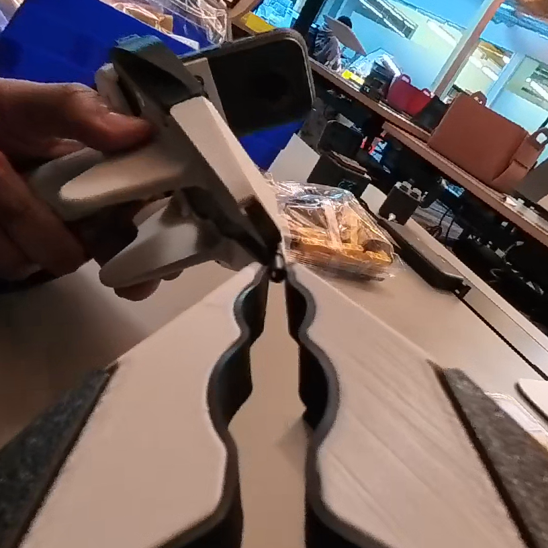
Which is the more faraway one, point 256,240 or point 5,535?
point 256,240

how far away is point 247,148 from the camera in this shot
0.57 meters

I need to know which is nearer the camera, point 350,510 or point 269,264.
point 350,510

